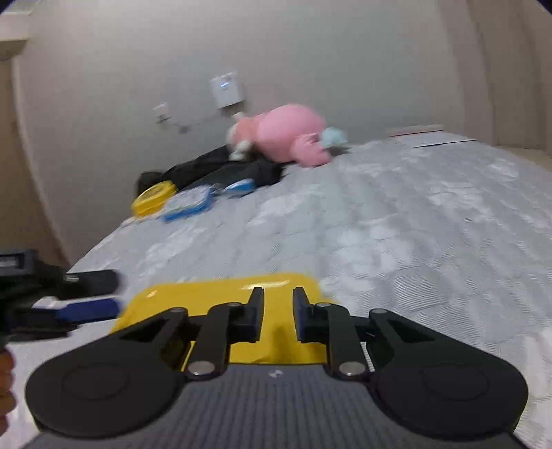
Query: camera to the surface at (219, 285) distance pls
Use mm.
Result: about 233 millimeters
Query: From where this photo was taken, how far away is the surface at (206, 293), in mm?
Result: about 223 millimeters
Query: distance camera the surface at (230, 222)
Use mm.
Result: about 553 millimeters
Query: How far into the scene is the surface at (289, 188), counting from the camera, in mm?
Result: about 671 millimeters
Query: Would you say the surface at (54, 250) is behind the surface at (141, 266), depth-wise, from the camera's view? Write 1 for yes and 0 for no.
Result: 1
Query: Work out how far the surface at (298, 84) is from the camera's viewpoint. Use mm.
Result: about 1026 millimeters
